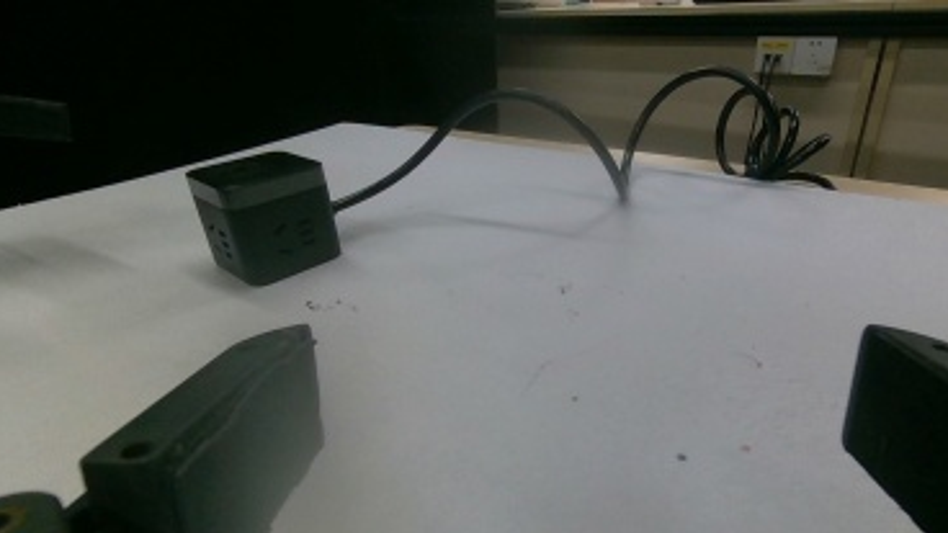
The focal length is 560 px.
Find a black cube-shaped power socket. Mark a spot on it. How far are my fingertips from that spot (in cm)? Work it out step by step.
Where the fingertips would meet: pixel (573, 341), depth ≈ 11.2 cm
Black cube-shaped power socket: pixel (258, 194), depth ≈ 29.3 cm
Forward = object depth − fingertip depth = 29.3 − 11.2 = 18.1 cm
Right of the fingertips ≈ -15.1 cm
Down from the fingertips ≈ -6.7 cm
Distance = √(forward² + right² + down²) = √(18.1² + (-15.1)² + (-6.7)²) = 24.5 cm
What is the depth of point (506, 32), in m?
1.68
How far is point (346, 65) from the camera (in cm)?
108.8
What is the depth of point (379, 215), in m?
0.40
